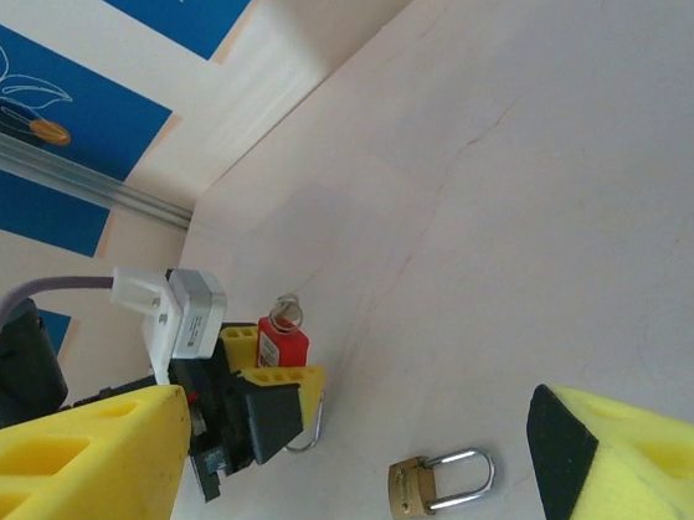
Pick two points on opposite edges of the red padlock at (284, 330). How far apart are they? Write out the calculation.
Real span ≈ 3.0 cm
Edge pixels: (258, 330), (301, 330)
Span in pixels = 301 - 258 = 43 px
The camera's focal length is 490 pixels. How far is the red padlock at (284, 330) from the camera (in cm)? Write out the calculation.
Depth = focal length · real span / span in pixels = 490 · 3.0 / 43 = 34.2 cm
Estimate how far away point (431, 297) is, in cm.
32.9
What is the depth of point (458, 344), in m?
0.295
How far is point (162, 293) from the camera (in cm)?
27.2
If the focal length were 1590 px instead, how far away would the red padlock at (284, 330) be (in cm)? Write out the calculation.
Depth = focal length · real span / span in pixels = 1590 · 3.0 / 43 = 110.9 cm
